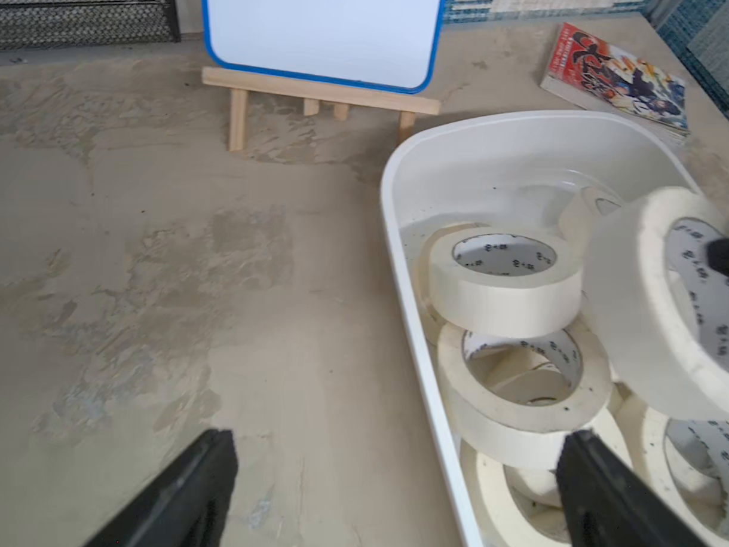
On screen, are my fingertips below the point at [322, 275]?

Yes.

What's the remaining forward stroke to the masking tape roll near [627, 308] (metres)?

0.101 metres.

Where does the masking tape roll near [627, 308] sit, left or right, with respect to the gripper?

Right.

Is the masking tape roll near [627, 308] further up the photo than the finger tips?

Yes.

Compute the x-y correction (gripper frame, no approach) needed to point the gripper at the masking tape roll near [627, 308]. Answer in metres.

0.115 metres to the right and 0.041 metres down.

